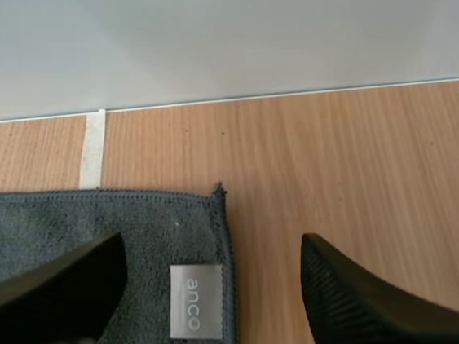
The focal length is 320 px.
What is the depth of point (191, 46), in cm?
12.5
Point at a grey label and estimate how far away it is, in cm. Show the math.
Location: (197, 302)
Edges: (170, 302), (222, 302)
Size in pixels = 222 − 170 = 52 px
Real size ≈ 2.4 cm
Distance = focal length × real size ÷ size in pixels = 320 × 2.4 ÷ 52 = 14.8 cm
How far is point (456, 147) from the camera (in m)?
0.151
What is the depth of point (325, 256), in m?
0.091
